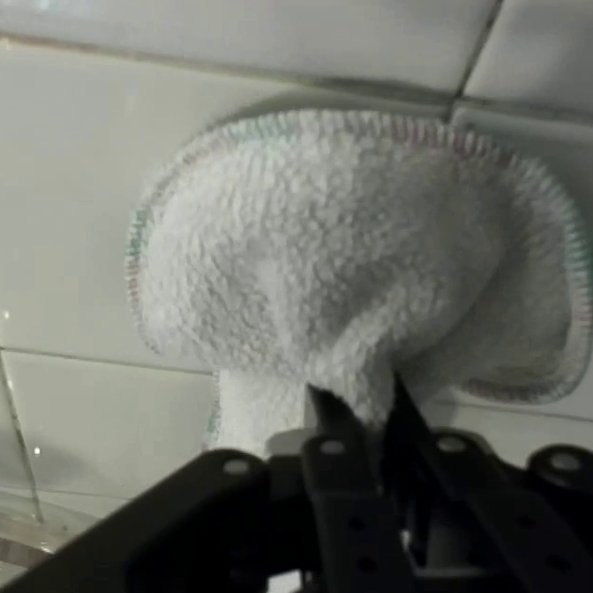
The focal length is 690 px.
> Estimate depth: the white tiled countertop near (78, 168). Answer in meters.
0.163m
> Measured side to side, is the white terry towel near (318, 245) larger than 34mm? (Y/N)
Y
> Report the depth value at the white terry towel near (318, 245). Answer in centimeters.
13.8cm
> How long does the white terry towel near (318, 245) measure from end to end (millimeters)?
103mm
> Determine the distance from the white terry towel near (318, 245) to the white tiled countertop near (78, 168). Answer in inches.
2.5in
